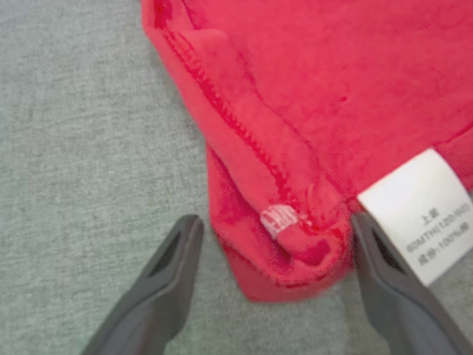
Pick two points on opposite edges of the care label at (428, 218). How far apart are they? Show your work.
Real size ~ 2.9 cm
Opposite edges: (395, 169), (457, 262)
Size in the image = sqrt((457 - 395)**2 + (262 - 169)**2) = 112 px
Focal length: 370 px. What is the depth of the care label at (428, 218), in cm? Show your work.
Depth = focal length * real size / size in the image = 370 * 2.9 / 112 = 9.6 cm
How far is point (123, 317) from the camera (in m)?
0.069
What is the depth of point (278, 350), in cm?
9.0
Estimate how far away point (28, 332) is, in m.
0.095
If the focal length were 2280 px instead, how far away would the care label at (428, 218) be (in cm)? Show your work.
Depth = focal length * real size / size in the image = 2280 * 2.9 / 112 = 59.0 cm
